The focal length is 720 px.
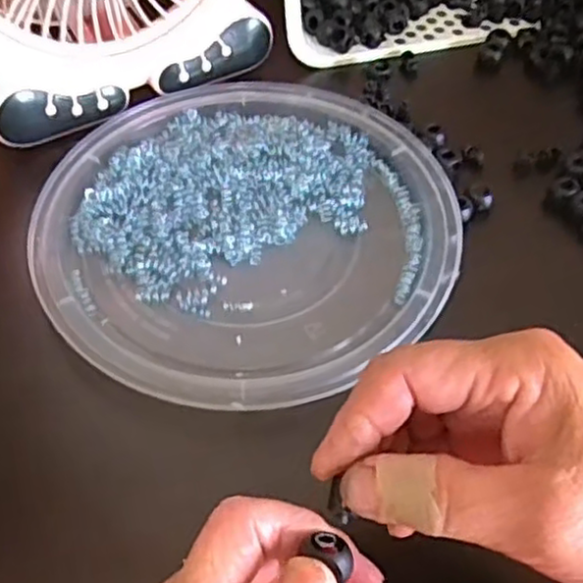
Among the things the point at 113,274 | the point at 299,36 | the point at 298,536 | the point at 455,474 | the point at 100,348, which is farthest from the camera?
the point at 299,36

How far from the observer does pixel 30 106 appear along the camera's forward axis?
43.7cm

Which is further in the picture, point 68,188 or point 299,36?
point 299,36

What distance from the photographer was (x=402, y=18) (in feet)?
1.78

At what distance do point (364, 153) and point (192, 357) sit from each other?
0.18 metres

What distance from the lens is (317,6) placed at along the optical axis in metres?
0.53

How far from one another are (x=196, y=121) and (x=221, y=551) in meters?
0.32

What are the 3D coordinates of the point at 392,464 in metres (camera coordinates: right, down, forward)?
(0.031, 0.053, 0.220)

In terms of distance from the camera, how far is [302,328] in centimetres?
38.2

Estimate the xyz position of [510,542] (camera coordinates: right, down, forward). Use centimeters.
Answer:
(6.1, 7.0, 20.2)

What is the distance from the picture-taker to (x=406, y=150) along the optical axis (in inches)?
17.58

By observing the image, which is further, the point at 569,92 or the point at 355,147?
the point at 569,92

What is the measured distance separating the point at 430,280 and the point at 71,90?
254mm

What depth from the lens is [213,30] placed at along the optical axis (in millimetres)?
480

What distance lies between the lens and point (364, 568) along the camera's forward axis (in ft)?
0.83

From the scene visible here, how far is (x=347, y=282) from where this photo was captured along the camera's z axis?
0.40m

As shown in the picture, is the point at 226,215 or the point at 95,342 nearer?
the point at 95,342

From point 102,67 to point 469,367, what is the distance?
1.114ft

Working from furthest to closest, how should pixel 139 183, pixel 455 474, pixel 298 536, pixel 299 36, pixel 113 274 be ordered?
1. pixel 299 36
2. pixel 139 183
3. pixel 113 274
4. pixel 298 536
5. pixel 455 474

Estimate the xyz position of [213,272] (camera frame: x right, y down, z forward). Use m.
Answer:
(-0.044, -0.011, 0.397)

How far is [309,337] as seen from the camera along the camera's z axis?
1.243ft

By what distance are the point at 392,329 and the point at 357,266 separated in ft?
0.16

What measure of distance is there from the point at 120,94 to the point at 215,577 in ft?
1.13
